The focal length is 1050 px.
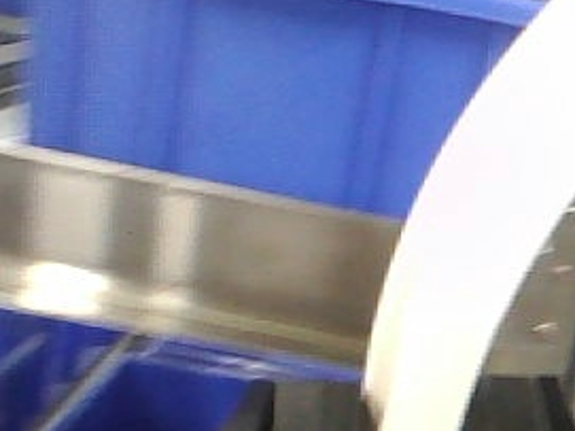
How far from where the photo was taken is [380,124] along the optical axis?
2.134 feet

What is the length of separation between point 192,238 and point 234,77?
10.8 cm

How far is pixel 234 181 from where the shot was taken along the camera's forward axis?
2.154ft

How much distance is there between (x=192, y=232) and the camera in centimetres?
67.9

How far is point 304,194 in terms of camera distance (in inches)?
25.62

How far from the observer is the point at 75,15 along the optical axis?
67.8 centimetres

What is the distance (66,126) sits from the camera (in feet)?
2.278

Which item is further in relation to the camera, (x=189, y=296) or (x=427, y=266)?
(x=189, y=296)

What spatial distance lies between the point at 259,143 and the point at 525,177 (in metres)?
0.562

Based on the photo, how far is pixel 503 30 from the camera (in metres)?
0.615

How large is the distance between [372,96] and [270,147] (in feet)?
0.233

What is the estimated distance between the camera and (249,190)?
2.146 ft

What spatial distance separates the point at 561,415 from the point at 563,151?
2.8 cm

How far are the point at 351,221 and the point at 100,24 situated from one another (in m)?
0.203

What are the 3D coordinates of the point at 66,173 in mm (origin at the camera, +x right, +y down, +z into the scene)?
(-140, -28, 682)

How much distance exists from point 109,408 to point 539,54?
115.4 centimetres

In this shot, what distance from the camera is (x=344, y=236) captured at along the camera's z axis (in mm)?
657

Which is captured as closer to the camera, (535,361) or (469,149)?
(469,149)

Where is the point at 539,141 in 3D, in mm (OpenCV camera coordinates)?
(23, -7, 94)

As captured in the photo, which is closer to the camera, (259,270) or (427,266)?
(427,266)

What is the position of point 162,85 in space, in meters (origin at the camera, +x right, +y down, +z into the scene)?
(-0.079, -0.082, 0.667)
